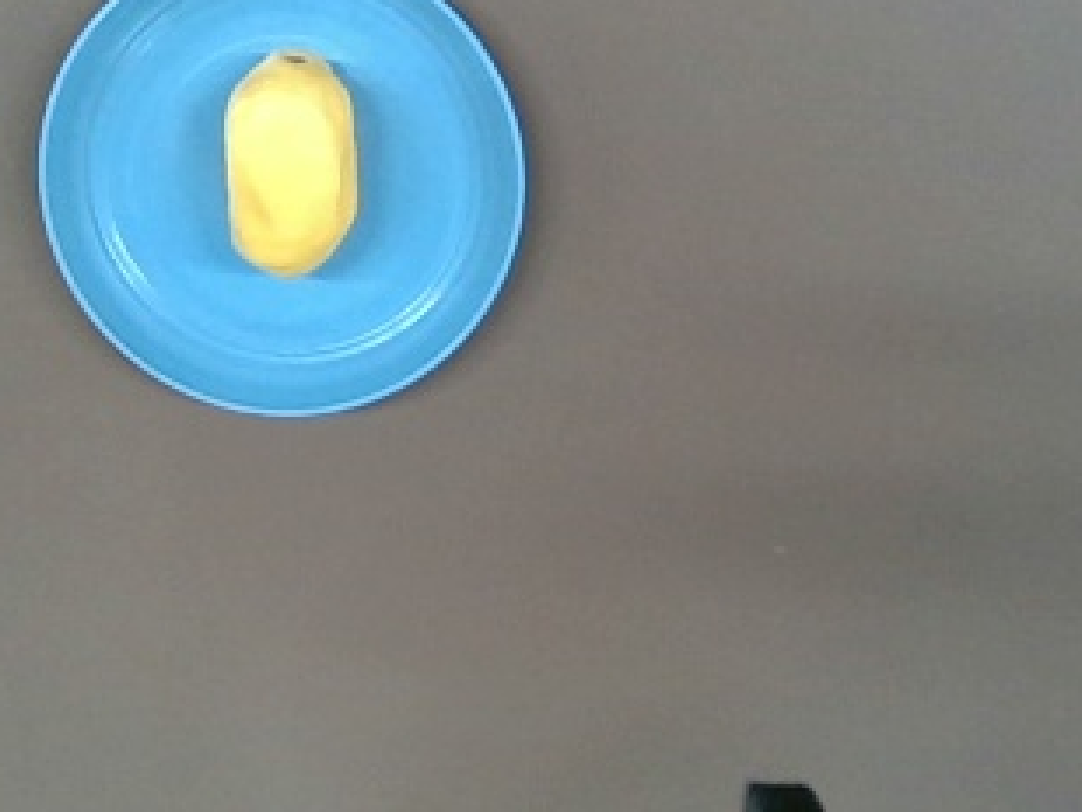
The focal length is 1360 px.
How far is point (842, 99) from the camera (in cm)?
56.5
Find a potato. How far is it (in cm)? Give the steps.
Position in the image: (295, 162)
Opposite edges: (292, 54), (292, 274)
Apparent span = 274 − 54 = 220 px
Real span ≈ 8.5 cm
Depth = focal length × real span / apparent span = 1360 × 8.5 / 220 = 52.5 cm
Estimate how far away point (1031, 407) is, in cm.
59.8
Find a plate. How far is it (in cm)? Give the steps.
Position in the image: (421, 225)
Opposite edges: (40, 178), (526, 178)
Apparent span = 526 − 40 = 486 px
Real span ≈ 19.9 cm
Depth = focal length × real span / apparent span = 1360 × 19.9 / 486 = 55.7 cm
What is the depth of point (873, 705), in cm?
63.8
